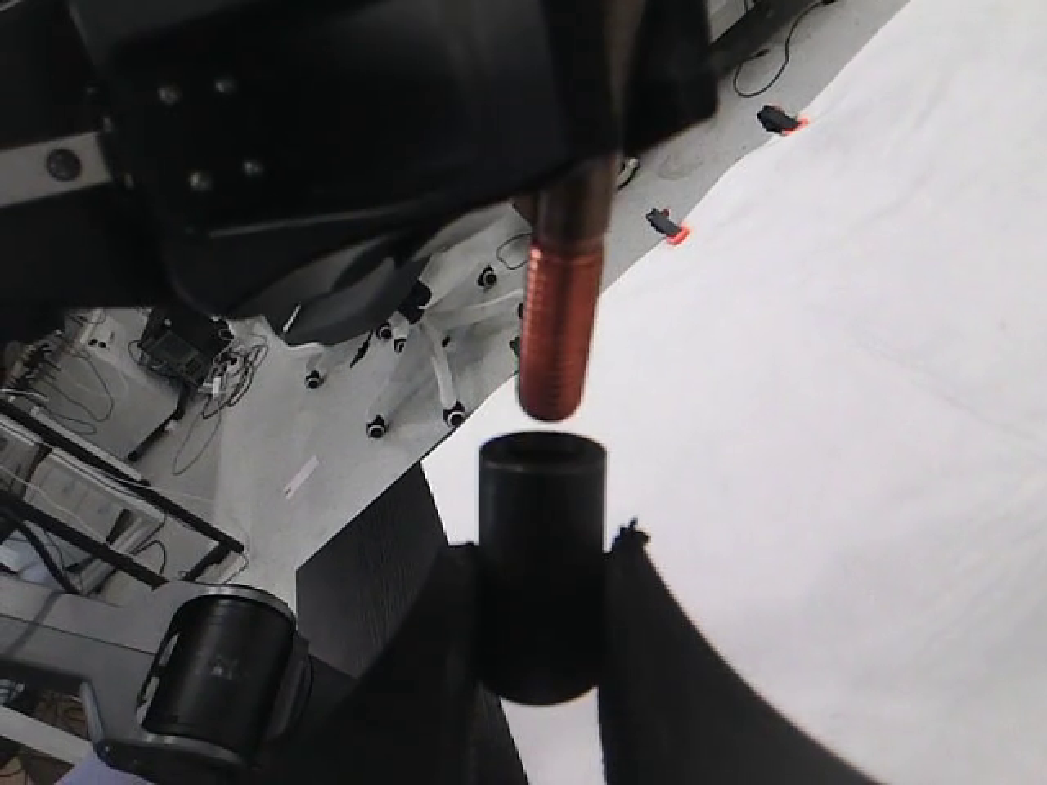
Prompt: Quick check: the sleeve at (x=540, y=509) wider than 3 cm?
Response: No

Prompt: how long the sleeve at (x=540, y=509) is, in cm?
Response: Approx. 3.6 cm

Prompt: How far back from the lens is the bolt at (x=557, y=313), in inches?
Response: Approx. 4.5 in

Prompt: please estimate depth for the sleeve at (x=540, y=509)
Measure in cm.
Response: Approx. 10.5 cm

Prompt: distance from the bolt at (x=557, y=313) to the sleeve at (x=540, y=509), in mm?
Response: Approx. 28 mm

